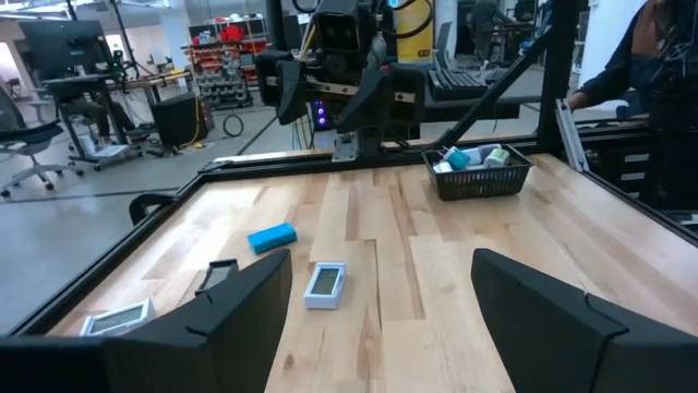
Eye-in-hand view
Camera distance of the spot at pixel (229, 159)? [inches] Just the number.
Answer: 32.7
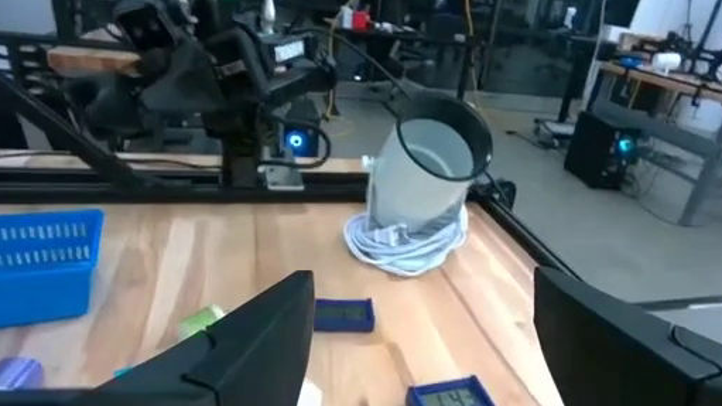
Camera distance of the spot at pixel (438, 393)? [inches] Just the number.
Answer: 14.0
